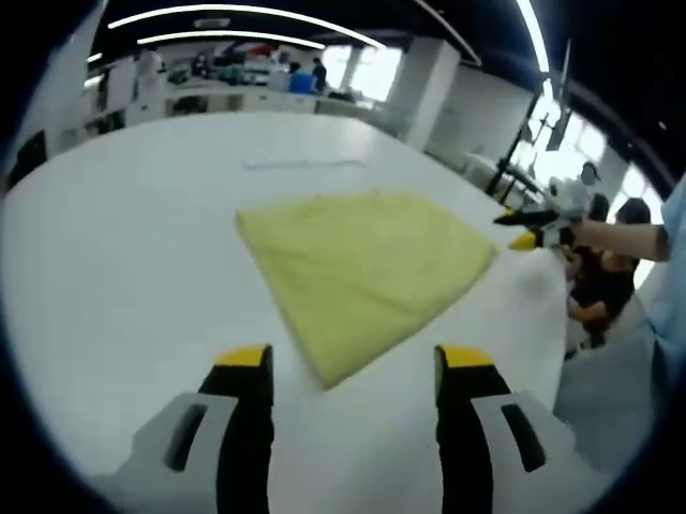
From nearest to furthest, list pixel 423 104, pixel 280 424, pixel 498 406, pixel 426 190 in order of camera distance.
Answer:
pixel 498 406
pixel 280 424
pixel 426 190
pixel 423 104

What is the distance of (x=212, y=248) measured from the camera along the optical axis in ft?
0.649

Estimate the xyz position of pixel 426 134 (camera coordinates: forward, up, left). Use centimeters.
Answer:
(389.7, 231.7, -145.6)

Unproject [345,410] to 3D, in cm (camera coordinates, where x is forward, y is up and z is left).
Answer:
(12.7, -10.7, 0.4)

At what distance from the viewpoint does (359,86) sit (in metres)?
4.261

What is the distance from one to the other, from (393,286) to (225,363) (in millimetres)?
181

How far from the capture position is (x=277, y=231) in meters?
0.239

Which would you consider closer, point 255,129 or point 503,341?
point 503,341

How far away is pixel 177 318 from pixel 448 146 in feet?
16.409

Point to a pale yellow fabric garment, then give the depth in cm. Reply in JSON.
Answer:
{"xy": [363, 267], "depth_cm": 23.9}

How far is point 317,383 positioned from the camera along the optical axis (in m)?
0.138

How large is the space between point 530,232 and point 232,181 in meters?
0.478

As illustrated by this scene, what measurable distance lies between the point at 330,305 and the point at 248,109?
2288mm

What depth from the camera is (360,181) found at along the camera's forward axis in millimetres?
420

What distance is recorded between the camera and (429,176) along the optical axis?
60.7 cm

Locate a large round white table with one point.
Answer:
[118, 257]

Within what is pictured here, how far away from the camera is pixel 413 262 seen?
0.889ft

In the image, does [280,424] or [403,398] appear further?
[403,398]

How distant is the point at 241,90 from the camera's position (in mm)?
1597
